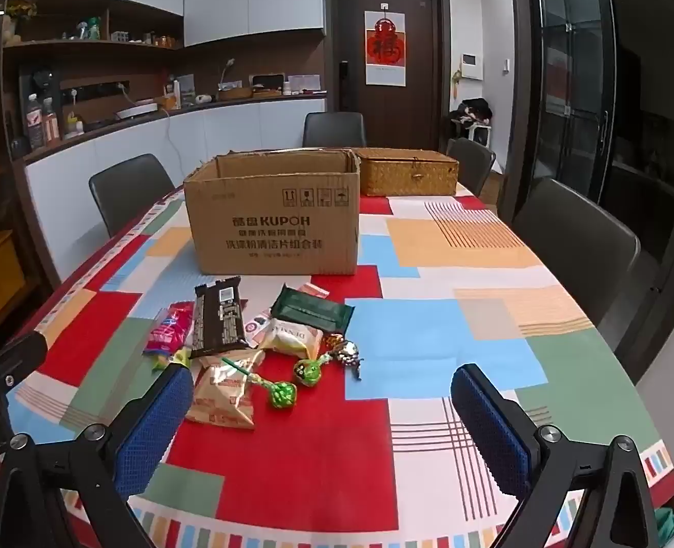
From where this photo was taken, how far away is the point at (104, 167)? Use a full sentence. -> The point at (104, 167) lies at roughly 1.029m from the camera.
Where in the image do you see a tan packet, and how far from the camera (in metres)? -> (223, 396), 0.242m
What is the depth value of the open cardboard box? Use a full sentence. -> Along the camera's viewing axis, the open cardboard box is 0.395m out.
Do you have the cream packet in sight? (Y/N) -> Y
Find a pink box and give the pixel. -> I can't answer that: there isn't a pink box in the photo.
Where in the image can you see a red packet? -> (172, 326)
